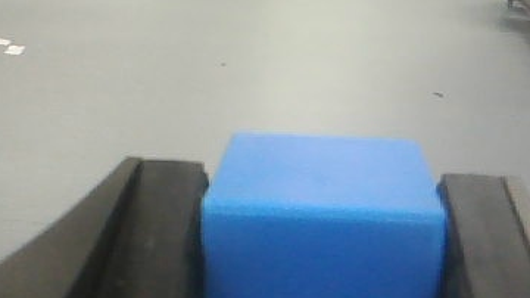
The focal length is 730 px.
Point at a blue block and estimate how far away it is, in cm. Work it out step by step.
Pixel: (326, 227)
Opposite edges: (205, 276), (437, 286)
Size in pixels = √((437 − 205)² + (286 − 276)²) = 232 px
True size ≈ 3.3 cm
Distance from the camera = focal length × true size / size in pixels = 730 × 3.3 / 232 = 10.4 cm
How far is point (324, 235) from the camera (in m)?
0.10
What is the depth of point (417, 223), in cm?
10.0
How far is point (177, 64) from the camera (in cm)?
239.0
